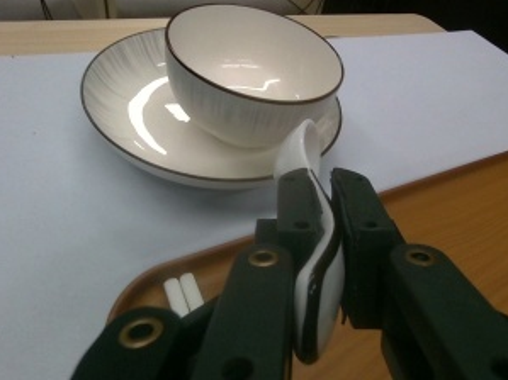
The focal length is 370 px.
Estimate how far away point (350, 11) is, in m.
1.409
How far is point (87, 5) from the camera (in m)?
1.376
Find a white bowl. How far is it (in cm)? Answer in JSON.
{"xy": [254, 67], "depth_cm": 28.1}
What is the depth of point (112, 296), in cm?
17.9
